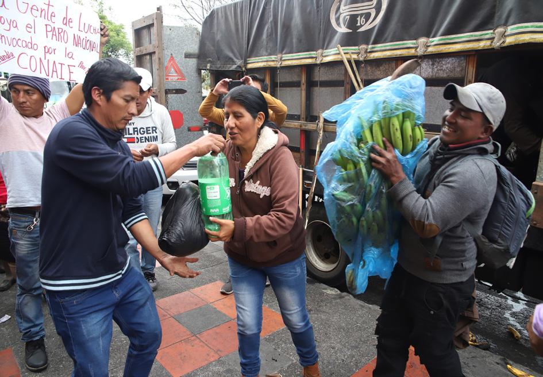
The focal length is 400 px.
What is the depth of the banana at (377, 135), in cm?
202.1
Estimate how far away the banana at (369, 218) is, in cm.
213.9
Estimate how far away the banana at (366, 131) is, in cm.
202.3
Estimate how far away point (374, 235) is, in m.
2.168
